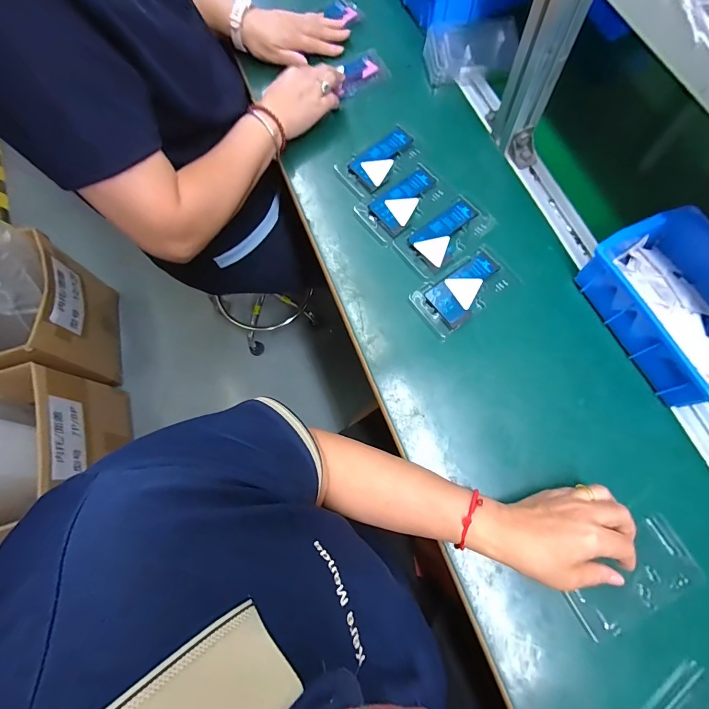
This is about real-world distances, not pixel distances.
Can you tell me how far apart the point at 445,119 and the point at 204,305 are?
39.12 inches

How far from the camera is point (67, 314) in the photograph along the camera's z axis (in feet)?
3.26

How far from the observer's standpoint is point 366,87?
57.6 cm

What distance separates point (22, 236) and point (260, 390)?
0.74 metres

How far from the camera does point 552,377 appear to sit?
1.437 ft

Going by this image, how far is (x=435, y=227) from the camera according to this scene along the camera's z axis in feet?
1.63

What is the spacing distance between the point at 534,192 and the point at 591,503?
40.3 centimetres

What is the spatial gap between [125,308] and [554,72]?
131.9 centimetres

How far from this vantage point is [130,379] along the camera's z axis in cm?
128.9

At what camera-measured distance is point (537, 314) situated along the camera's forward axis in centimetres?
45.5

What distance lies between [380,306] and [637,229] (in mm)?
300

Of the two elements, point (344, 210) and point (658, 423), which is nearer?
point (658, 423)

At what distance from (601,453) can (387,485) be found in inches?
9.75

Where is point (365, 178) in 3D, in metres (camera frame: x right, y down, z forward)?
(0.016, -0.246, 0.528)

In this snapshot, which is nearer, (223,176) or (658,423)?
(658,423)

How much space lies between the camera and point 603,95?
2.123ft

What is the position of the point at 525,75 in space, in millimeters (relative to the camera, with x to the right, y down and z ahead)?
(201, -326, 446)

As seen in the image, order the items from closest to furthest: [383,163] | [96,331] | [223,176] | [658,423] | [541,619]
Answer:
[541,619]
[658,423]
[223,176]
[383,163]
[96,331]

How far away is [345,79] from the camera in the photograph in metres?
0.58

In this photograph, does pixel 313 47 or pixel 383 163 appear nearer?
pixel 383 163

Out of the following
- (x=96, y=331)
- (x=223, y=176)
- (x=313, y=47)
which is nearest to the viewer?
(x=223, y=176)

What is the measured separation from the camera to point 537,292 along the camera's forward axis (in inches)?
18.20

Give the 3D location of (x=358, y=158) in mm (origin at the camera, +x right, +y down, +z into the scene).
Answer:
(6, -279, 538)
